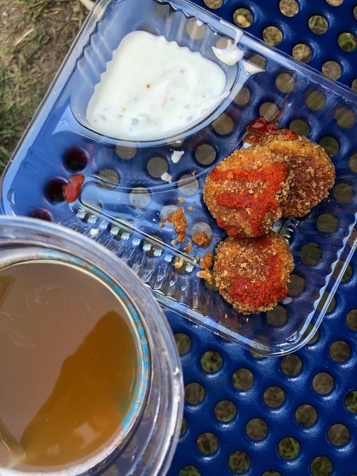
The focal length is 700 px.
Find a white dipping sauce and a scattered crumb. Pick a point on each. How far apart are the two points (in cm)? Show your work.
White dipping sauce: pixel (153, 89), depth ≈ 32.7 cm
Scattered crumb: pixel (178, 223), depth ≈ 33.7 cm
Difference in the image plane ≈ 6.4 cm
Depth difference = 33.7 - 32.7 = 1.0 cm
Straight-line distance = √(difference in the image plane² + depth difference²) = √(6.4² + 1.0²) = 6.5 cm
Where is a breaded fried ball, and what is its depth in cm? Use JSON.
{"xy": [247, 191], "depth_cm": 30.7}
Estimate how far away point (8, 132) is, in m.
0.359
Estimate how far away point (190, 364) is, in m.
0.337
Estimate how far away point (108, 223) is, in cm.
34.1
